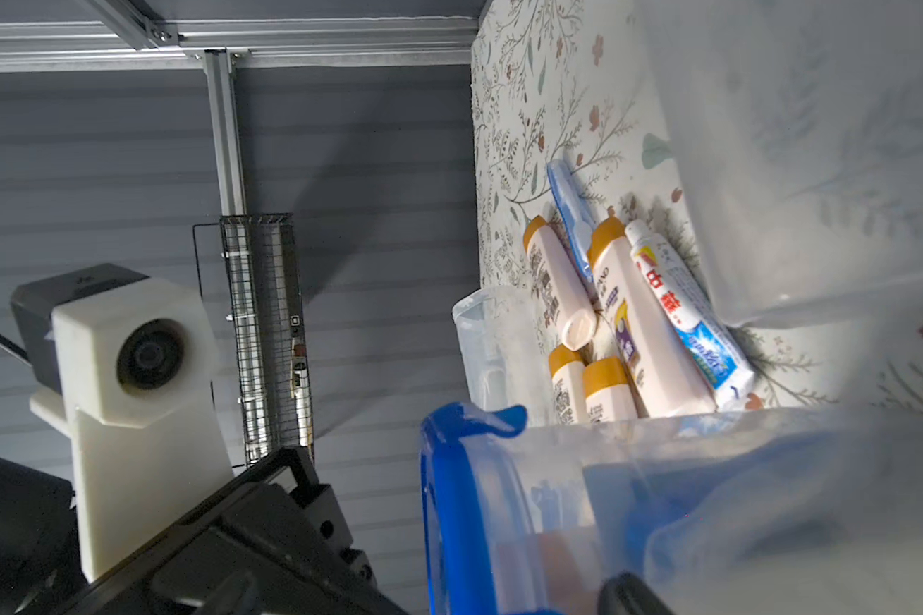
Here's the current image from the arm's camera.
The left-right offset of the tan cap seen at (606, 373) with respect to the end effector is 10.7 cm right.
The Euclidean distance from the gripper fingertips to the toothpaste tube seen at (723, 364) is 17.5 cm.
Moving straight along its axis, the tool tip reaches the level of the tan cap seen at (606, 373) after 20.0 cm.
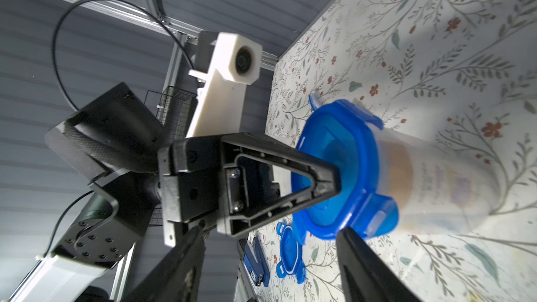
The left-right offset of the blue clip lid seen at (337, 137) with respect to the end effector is 4.2 cm right.
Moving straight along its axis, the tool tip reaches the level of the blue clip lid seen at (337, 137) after 5.3 cm.
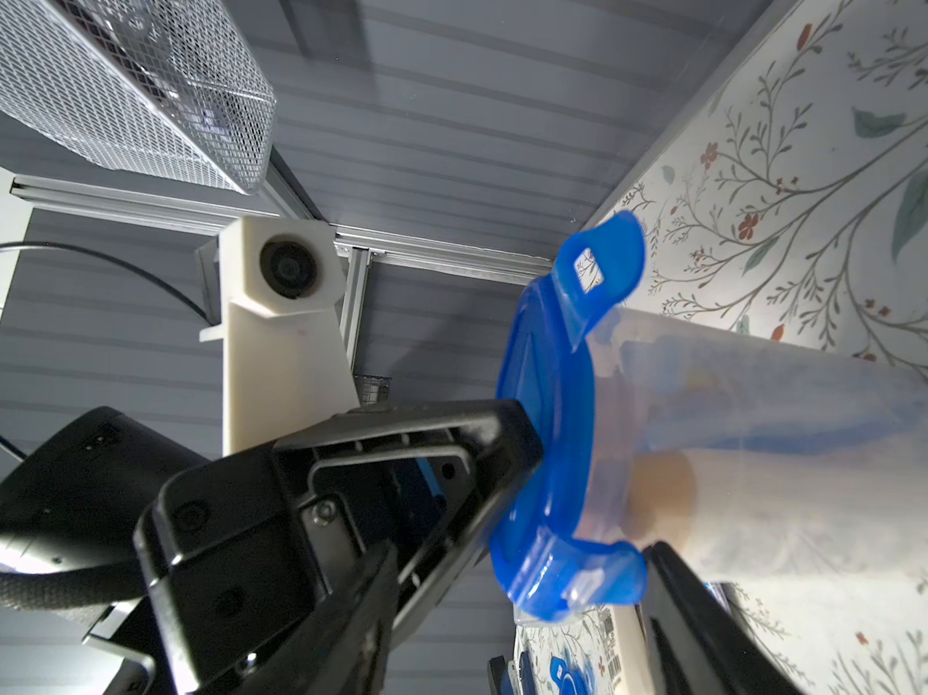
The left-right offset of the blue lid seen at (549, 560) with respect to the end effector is 0.5 cm right.
